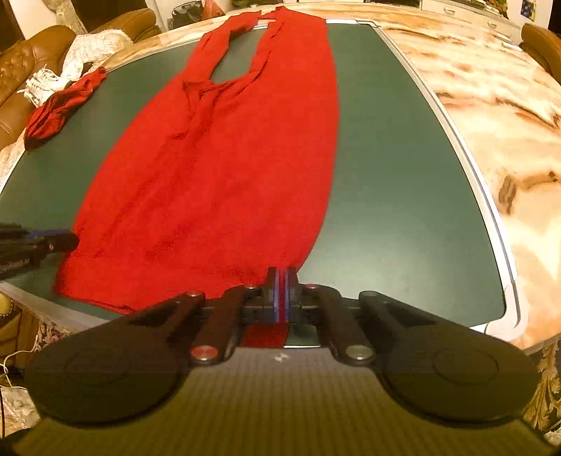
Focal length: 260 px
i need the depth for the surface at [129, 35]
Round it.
1.03 m.
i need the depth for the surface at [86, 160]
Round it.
0.29 m.
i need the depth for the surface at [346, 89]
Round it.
0.28 m.
